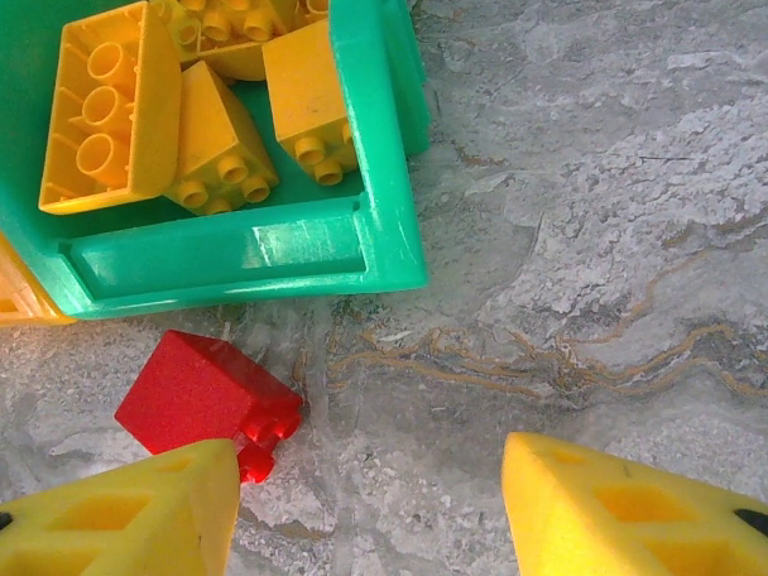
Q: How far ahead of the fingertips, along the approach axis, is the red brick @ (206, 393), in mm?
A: 44
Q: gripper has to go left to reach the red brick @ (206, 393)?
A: Yes
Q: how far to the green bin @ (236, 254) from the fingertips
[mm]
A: 72
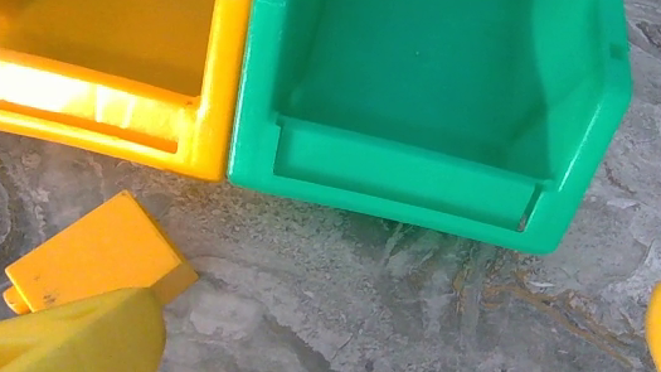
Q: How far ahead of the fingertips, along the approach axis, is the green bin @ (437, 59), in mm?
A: 160
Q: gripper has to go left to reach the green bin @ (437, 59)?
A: No
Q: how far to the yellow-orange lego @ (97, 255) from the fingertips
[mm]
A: 110
